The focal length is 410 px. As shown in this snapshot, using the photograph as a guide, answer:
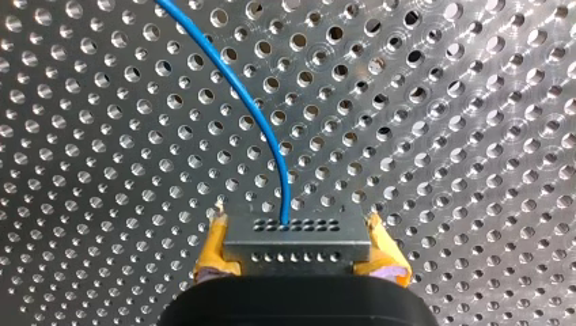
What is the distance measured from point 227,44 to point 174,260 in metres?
0.163

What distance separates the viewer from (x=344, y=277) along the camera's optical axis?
84 mm

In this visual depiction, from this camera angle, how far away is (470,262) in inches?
10.77

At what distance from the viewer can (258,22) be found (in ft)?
0.723

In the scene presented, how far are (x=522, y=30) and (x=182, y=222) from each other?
0.766 feet

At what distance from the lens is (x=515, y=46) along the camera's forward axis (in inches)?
8.32

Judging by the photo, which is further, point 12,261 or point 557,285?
point 12,261

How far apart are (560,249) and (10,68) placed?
0.361 meters

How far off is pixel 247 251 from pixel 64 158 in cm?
21.3

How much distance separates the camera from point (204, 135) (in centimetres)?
25.4

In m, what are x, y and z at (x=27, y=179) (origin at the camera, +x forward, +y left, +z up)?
(0.286, 0.182, -0.004)

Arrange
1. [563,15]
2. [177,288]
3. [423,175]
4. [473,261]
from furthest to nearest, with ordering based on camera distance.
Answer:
[177,288]
[473,261]
[423,175]
[563,15]

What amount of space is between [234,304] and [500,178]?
217mm

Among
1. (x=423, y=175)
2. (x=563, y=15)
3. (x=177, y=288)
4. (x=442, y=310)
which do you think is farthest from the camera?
(x=177, y=288)

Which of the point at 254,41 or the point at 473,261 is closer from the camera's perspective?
the point at 254,41

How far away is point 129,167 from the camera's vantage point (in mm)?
271

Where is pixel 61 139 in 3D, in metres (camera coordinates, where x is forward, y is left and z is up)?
(0.268, 0.148, 0.023)

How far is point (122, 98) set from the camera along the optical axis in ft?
0.820

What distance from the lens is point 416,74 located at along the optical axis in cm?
22.3

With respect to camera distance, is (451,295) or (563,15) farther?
(451,295)

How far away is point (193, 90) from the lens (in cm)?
24.2

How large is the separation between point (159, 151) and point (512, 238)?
23.2 cm

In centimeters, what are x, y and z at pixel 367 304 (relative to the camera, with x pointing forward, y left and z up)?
(7.7, -1.5, -2.5)
